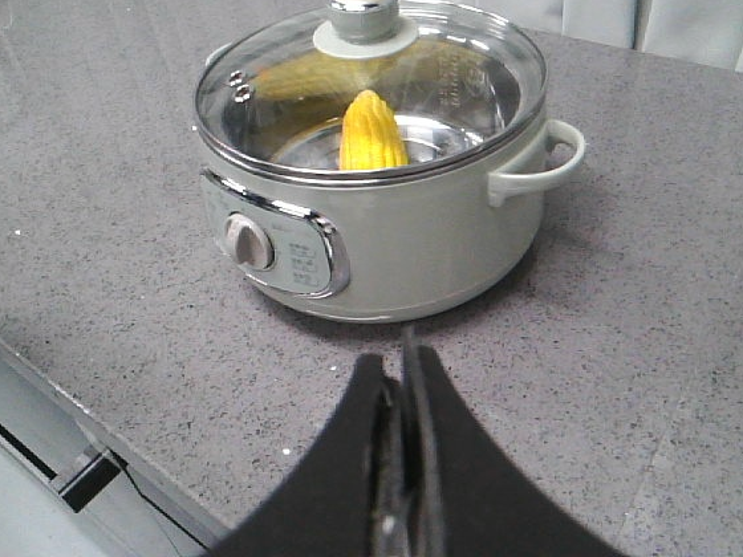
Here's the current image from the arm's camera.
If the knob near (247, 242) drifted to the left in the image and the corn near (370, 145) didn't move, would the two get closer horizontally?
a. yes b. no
b
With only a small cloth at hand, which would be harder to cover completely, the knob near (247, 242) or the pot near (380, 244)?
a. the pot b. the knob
a
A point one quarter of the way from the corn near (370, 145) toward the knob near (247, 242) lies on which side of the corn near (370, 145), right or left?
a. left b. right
a
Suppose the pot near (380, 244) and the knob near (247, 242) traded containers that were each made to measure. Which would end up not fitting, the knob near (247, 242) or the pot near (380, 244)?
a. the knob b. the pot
b
